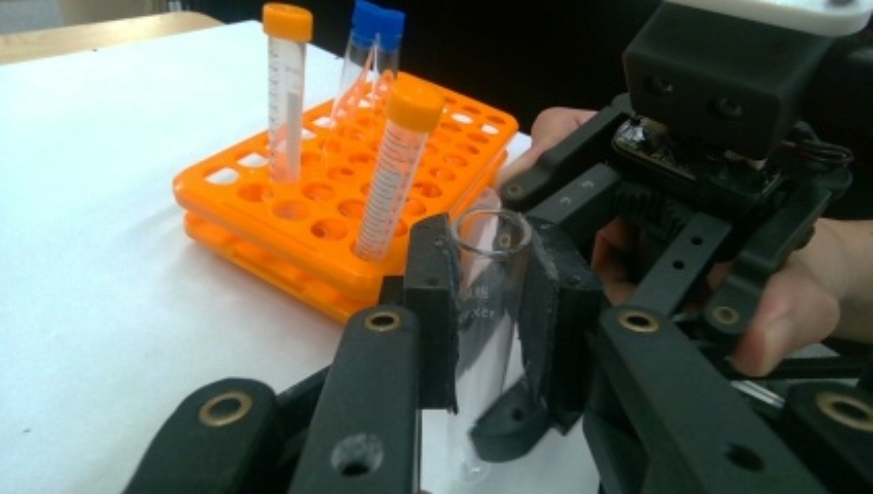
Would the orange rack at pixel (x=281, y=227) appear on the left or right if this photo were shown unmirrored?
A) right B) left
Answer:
B
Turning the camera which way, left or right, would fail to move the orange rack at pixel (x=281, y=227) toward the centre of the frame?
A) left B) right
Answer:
B
